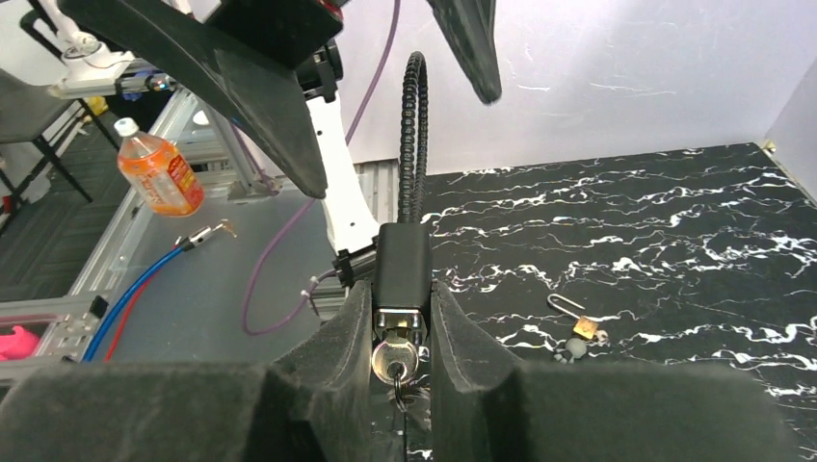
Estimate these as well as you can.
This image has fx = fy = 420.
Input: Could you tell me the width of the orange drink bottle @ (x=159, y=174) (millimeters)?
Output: around 105 mm
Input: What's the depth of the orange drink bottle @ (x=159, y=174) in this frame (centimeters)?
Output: around 73.7 cm
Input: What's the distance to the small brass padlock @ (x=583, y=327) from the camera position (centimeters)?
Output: around 58.5 cm
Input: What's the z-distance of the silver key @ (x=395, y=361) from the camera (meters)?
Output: around 0.123 m
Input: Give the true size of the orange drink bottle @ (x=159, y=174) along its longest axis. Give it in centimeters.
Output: around 20.5 cm
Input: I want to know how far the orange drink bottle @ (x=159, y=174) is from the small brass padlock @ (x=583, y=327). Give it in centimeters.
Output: around 74.5 cm
